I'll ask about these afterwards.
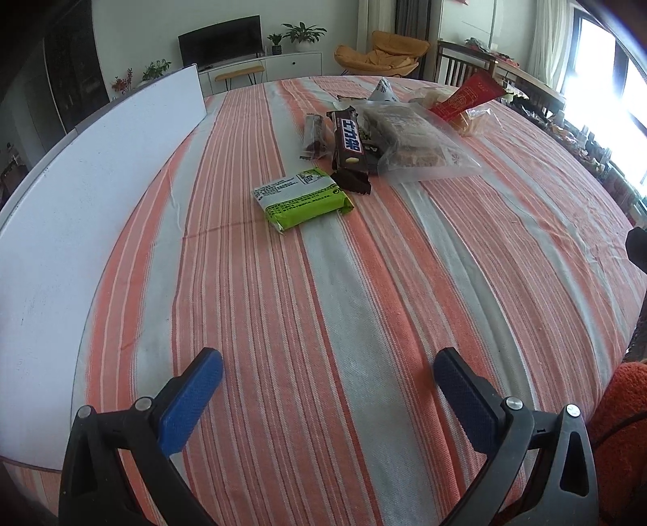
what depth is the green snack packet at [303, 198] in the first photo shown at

16.0 cm

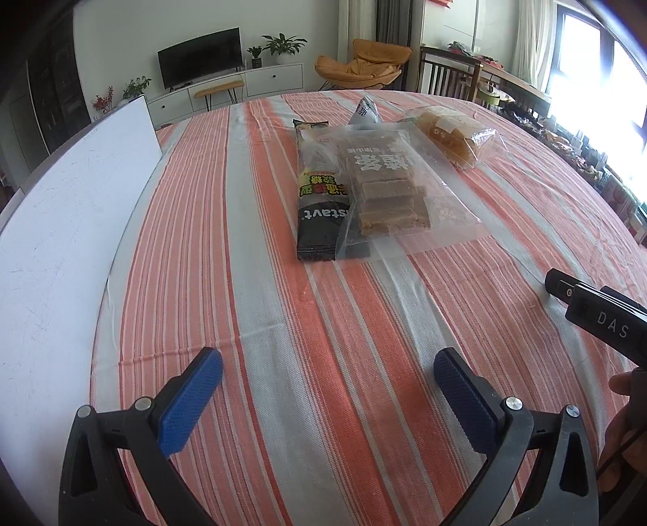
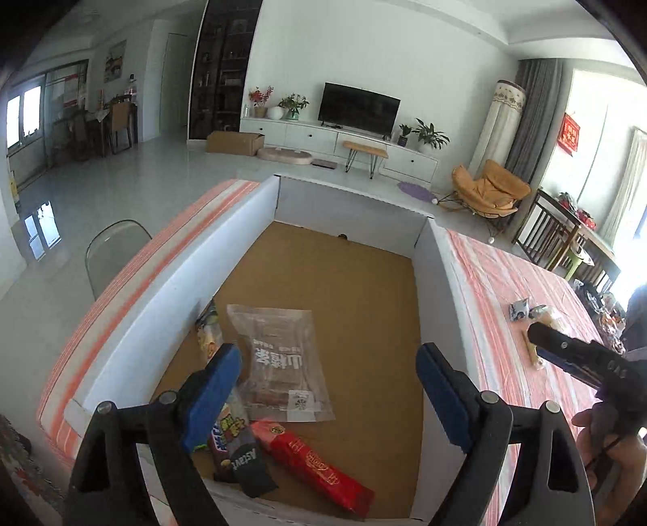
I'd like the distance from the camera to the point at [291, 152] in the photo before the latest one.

23.4 cm

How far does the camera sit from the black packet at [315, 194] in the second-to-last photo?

16.6 cm

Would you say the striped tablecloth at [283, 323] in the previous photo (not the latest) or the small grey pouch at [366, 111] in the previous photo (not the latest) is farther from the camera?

the small grey pouch

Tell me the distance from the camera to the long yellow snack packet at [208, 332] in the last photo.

22.2 cm

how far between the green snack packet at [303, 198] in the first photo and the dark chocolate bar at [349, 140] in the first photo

7.1 cm

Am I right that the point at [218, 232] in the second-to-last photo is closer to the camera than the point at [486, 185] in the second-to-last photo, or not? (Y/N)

Y

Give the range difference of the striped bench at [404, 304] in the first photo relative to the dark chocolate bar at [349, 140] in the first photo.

-5.1 cm

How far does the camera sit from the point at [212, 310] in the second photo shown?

12.8 cm

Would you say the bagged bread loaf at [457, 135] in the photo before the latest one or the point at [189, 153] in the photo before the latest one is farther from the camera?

the point at [189, 153] in the photo before the latest one

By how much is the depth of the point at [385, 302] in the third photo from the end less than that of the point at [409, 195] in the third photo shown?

217.4 cm

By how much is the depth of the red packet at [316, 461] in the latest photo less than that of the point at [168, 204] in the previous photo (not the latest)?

3.6 cm

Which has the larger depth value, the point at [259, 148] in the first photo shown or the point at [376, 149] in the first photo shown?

the point at [259, 148] in the first photo shown

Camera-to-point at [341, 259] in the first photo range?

14.5 cm

